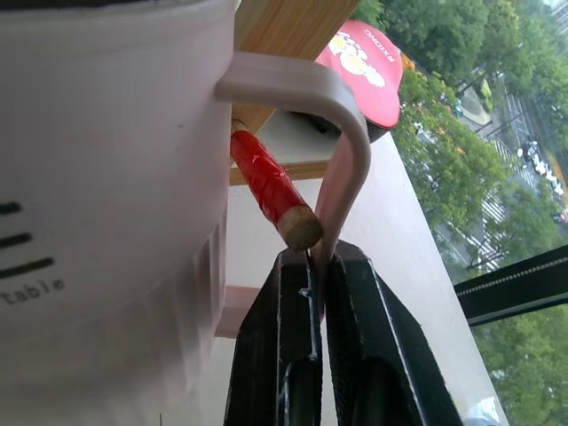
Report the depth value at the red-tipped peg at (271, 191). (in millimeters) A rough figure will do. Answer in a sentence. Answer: In this image, the depth of the red-tipped peg at (271, 191) is roughly 82 mm.
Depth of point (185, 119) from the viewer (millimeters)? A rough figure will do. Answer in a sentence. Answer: The camera is separated from point (185, 119) by 63 mm.
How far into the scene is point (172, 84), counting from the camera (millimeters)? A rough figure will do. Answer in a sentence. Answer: Seen from the camera, point (172, 84) lies at a depth of 61 mm.
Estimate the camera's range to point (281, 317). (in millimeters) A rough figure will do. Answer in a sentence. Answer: Relative to the camera, point (281, 317) sits at a depth of 64 mm.
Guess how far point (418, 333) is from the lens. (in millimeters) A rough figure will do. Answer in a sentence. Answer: The camera sees point (418, 333) at a depth of 65 mm.
